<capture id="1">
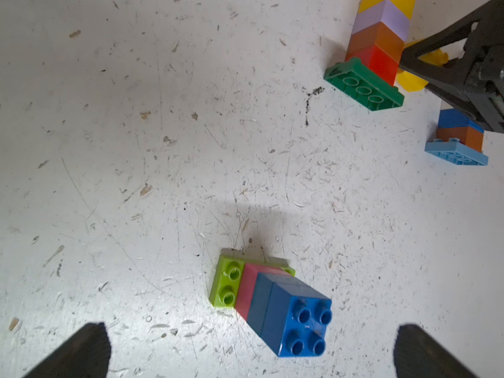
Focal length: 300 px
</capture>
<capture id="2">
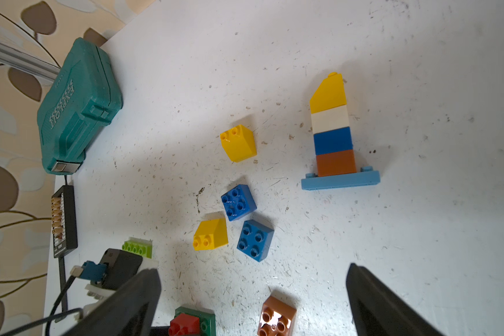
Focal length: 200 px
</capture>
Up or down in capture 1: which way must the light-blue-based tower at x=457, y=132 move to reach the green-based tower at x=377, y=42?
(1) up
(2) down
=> 1
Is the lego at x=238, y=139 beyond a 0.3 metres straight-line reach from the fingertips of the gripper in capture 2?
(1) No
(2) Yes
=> 1
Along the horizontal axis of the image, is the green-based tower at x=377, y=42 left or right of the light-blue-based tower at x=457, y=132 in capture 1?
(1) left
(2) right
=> 1
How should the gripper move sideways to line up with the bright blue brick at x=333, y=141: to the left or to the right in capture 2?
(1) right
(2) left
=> 1
